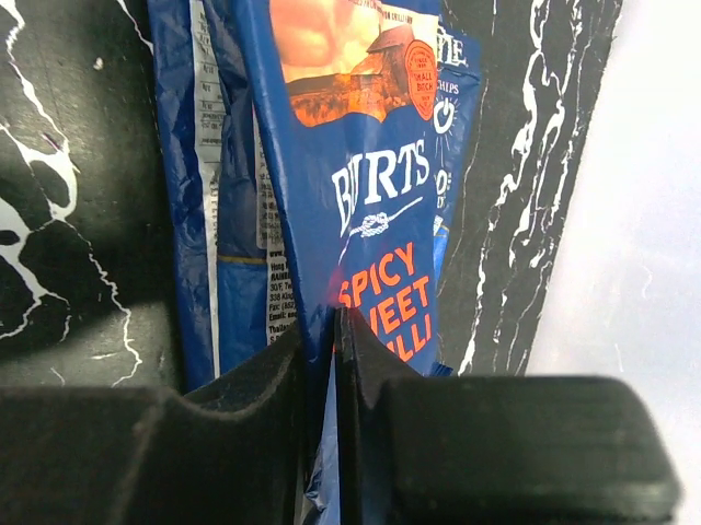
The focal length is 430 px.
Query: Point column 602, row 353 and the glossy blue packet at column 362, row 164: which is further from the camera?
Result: point column 602, row 353
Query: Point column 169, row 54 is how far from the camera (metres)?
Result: approx. 0.125 m
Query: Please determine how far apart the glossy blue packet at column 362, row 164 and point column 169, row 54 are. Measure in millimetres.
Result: approx. 65 mm
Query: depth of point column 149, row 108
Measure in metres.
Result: approx. 0.137 m
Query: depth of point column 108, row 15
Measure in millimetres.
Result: approx. 124 mm
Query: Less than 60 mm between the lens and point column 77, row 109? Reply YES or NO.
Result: NO
